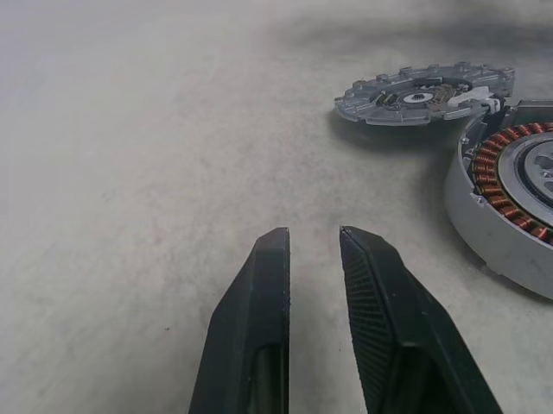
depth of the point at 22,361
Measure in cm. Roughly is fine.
11 cm
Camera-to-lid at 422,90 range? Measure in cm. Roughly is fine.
18 cm
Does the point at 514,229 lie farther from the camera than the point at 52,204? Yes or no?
no
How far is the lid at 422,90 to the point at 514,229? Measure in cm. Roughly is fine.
10 cm
